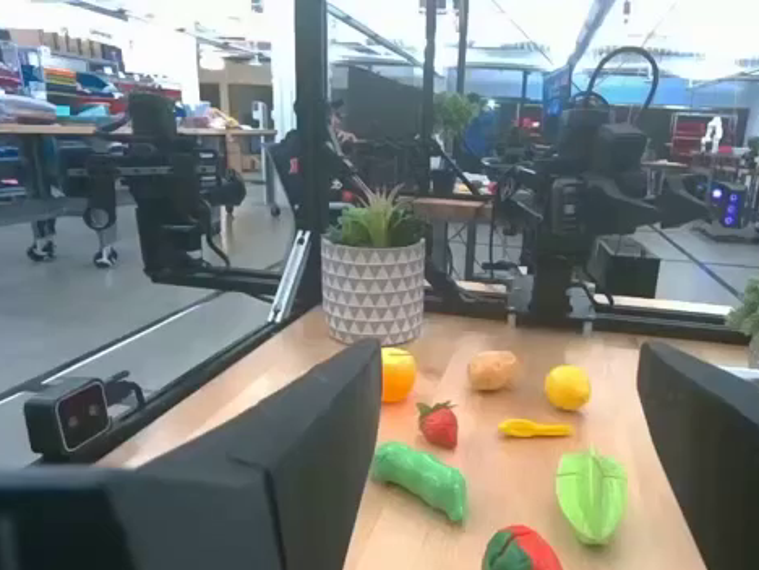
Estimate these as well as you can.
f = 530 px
<question>To push the round fruit at (568, 388) away from the orange at (399, 362), should I put my hand on the right or left side of the round fruit at (568, 388), as seen from the camera?</question>
<answer>Left</answer>
<question>Suppose a detector swapped the horizontal pixel positions of the orange at (399, 362) and the round fruit at (568, 388), with x growing rightward. Would the x-value it gives the round fruit at (568, 388) be too small or too large?</question>
<answer>Too small</answer>
